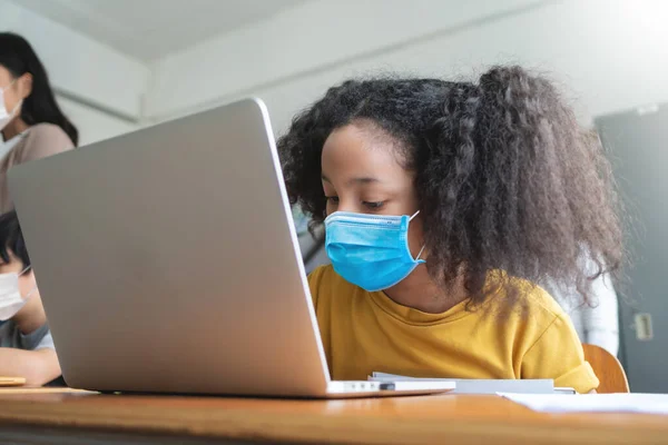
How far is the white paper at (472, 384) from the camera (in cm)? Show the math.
Opposite edges: (369, 380), (554, 387)
Real size ≈ 22.2 cm
Size in the image = √((554 - 369)² + (387 - 380)²) = 185 px
Focal length ≈ 590 px
Depth = focal length × real size / size in the image = 590 × 22.2 / 185 = 70.8 cm
